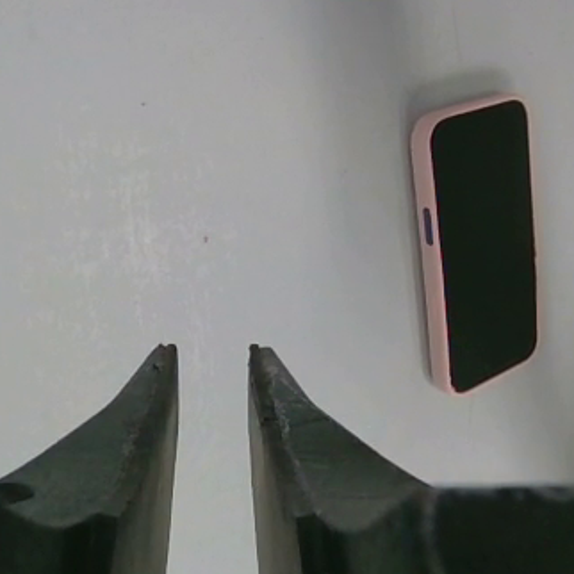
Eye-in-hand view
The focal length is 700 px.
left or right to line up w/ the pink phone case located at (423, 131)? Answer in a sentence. To bring the tool in line with the pink phone case located at (423, 131), nudge it right.
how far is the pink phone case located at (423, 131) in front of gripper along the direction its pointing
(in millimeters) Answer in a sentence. Along the tool axis, the pink phone case located at (423, 131) sits beyond the tool tip by 175 millimeters.
